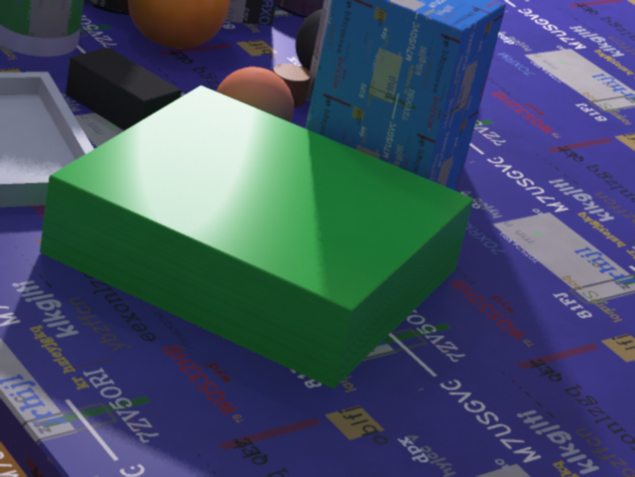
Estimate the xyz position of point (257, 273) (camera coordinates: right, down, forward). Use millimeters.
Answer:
(-34, 20, 1008)

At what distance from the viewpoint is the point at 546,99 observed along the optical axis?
1.416m

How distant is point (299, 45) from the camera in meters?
1.346

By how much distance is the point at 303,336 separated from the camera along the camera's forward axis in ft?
3.314

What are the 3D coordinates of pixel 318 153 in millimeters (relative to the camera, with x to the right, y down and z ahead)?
(1, -55, 1141)

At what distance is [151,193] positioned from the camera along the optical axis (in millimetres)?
1057

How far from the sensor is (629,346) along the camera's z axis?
1.116 meters

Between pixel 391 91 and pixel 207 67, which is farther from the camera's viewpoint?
pixel 207 67

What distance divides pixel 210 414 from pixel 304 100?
0.405 m

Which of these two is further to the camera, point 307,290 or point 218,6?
point 218,6

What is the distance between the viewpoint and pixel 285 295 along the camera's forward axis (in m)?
1.005

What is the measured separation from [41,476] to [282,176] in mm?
271

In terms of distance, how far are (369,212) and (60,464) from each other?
0.274 metres

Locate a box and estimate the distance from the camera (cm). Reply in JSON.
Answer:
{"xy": [117, 87], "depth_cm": 122.8}

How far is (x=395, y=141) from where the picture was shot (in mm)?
1148

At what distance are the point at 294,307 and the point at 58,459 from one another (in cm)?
16.9

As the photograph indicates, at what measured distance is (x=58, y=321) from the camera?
40.24 inches

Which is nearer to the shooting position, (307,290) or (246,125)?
(307,290)
